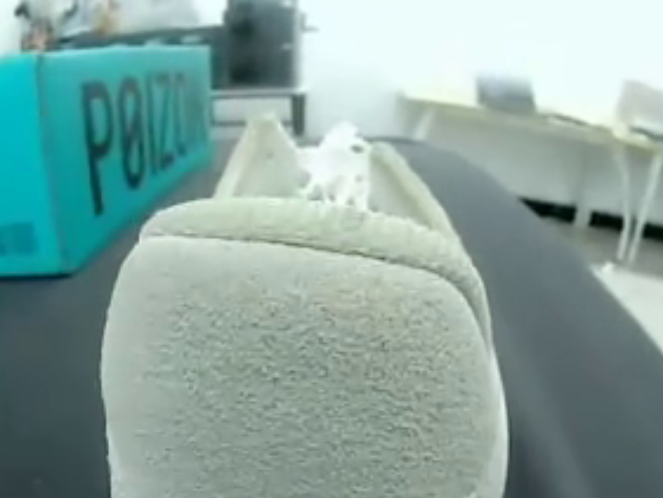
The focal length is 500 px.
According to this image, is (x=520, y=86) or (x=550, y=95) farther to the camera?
(x=550, y=95)

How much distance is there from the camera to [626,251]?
2.632m

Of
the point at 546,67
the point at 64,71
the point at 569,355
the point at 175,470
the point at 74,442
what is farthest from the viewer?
the point at 546,67

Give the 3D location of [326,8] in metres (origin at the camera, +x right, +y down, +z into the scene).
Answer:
(-0.018, -1.458, 2.743)

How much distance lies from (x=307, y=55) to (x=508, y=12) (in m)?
1.251

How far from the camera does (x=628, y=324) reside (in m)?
0.299

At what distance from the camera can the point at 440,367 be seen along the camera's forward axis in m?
0.059

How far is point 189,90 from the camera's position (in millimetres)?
554

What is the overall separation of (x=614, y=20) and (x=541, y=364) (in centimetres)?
343.1

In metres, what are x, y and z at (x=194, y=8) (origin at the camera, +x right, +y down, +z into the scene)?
(-0.757, -1.450, 2.607)

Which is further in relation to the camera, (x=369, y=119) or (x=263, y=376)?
(x=369, y=119)

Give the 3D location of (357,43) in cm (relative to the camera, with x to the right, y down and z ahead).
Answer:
(15.6, -124.1, 280.7)

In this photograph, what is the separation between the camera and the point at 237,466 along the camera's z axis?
0.057 meters

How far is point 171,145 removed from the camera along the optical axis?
508 mm

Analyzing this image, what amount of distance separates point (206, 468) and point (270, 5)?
275.7 centimetres

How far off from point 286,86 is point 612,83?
208.9 centimetres

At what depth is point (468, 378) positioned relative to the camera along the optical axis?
5.9 centimetres

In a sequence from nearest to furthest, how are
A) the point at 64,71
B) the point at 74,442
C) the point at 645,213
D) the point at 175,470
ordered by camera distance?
the point at 175,470
the point at 74,442
the point at 64,71
the point at 645,213

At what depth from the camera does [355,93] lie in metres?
2.903

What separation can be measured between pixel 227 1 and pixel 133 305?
2.797 metres

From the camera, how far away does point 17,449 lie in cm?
16.3

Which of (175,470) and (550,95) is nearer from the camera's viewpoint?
(175,470)

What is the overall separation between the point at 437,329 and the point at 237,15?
2765 millimetres
